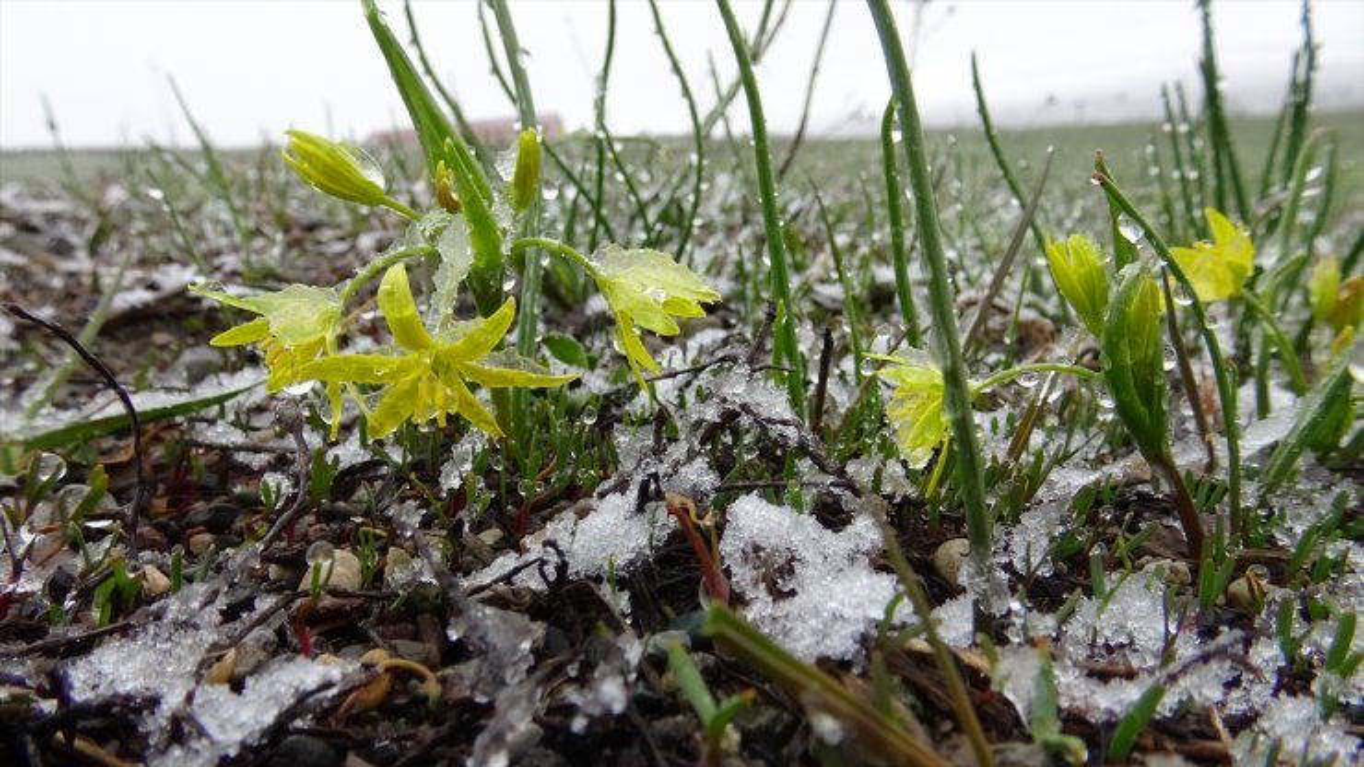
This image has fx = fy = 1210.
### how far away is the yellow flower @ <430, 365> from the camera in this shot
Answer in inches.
4.4

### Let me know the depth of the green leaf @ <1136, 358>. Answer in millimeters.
115

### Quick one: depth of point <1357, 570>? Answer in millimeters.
127

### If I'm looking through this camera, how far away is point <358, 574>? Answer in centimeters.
12.6

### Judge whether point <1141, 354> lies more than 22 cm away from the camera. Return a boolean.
false

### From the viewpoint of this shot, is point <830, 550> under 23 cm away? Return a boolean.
true

